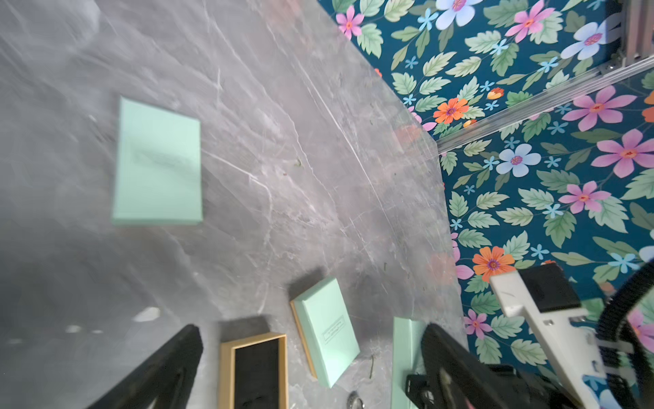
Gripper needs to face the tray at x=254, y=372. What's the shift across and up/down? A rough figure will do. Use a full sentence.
The horizontal and vertical correction to target the tray at x=254, y=372 is 5 cm left and 10 cm down.
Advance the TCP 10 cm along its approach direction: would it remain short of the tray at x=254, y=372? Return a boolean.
False
